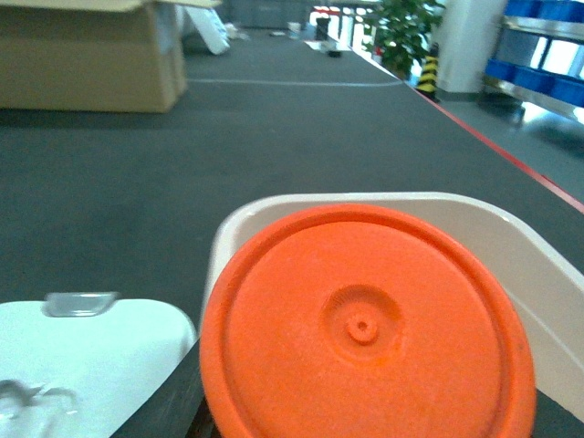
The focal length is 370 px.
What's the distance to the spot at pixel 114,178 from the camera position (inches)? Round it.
25 inches
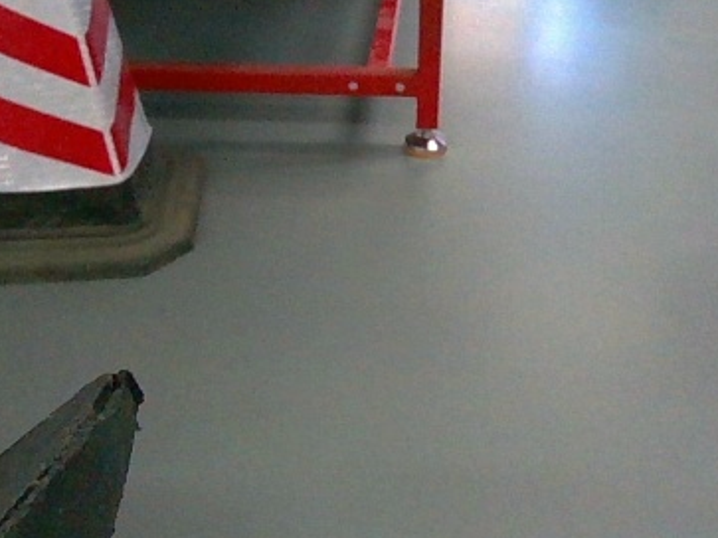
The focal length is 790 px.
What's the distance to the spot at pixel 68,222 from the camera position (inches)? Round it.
45 inches
